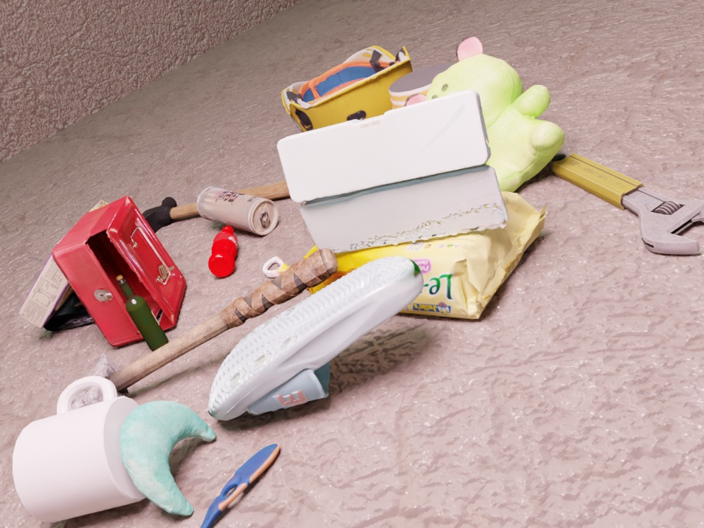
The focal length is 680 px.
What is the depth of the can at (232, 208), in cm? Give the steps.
Edge pixels: (198, 196), (277, 221)
Real span ≈ 12.7 cm
Span in the image = √((277 - 198)² + (221 - 196)²) = 83 px
Depth = focal length × real span / span in the image = 680 × 12.7 / 83 = 104.0 cm
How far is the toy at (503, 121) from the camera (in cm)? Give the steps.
Edge pixels: (446, 68), (550, 161)
Real span ≈ 17.2 cm
Span in the image = √((550 - 446)² + (161 - 68)²) = 140 px
Depth = focal length × real span / span in the image = 680 × 17.2 / 140 = 83.5 cm
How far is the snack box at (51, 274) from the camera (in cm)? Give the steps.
Edge pixels: (102, 200), (31, 324)
Real span ≈ 20.3 cm
Span in the image = √((102 - 31)² + (324 - 200)²) = 143 px
Depth = focal length × real span / span in the image = 680 × 20.3 / 143 = 96.5 cm
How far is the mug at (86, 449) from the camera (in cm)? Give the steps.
Edge pixels: (78, 379), (78, 517)
Real span ≈ 12.4 cm
Span in the image = 517 - 379 = 138 px
Depth = focal length × real span / span in the image = 680 × 12.4 / 138 = 61.1 cm
